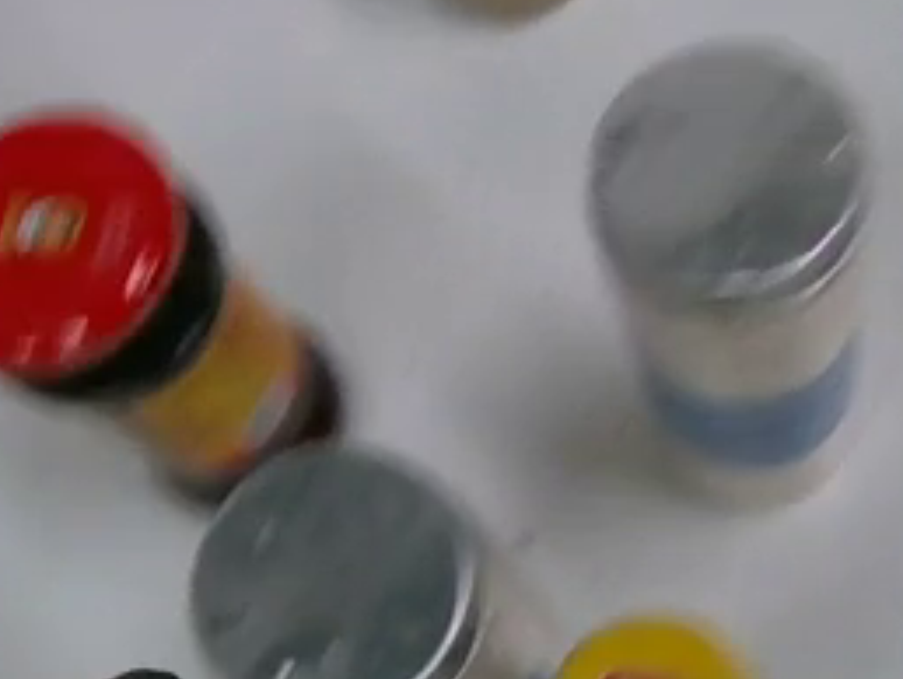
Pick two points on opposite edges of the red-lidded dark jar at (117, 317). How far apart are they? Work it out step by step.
Actual size ≈ 5.6 cm
Endpoints: (28, 390), (216, 238)
Size in the image = √((216 - 28)² + (390 - 238)²) = 242 px
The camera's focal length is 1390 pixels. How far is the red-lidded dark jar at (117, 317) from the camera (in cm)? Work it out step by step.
Depth = focal length × actual size / size in the image = 1390 × 5.6 / 242 = 32.2 cm
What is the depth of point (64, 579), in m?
0.433
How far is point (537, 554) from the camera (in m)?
0.414
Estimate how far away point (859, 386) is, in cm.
41.6
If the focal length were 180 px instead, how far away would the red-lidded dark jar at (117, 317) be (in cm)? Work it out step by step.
Depth = focal length × actual size / size in the image = 180 × 5.6 / 242 = 4.2 cm
